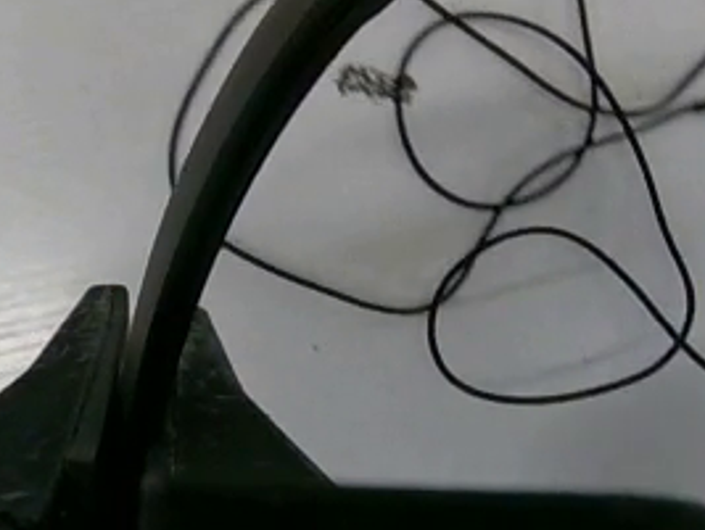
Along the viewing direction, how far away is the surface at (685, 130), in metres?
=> About 0.400 m.
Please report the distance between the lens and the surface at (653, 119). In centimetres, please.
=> About 39.7 cm.
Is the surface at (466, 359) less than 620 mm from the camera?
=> Yes.
